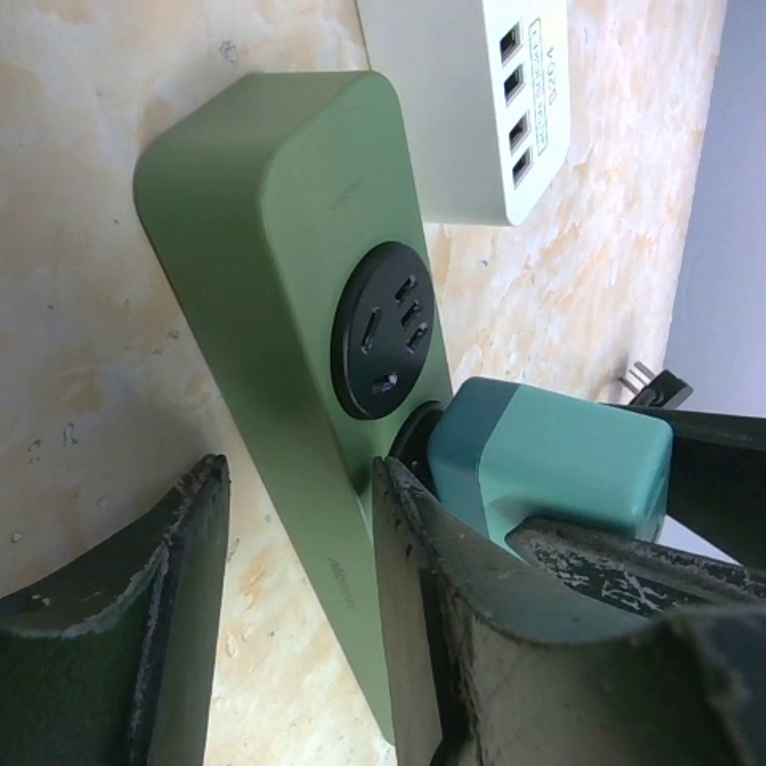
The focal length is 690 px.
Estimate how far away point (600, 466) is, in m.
0.136
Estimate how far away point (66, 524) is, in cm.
12.4
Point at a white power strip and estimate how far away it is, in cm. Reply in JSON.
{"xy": [468, 55], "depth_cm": 15.2}
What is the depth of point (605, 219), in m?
0.358
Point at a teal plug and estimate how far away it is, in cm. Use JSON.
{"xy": [538, 454], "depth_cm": 14.2}
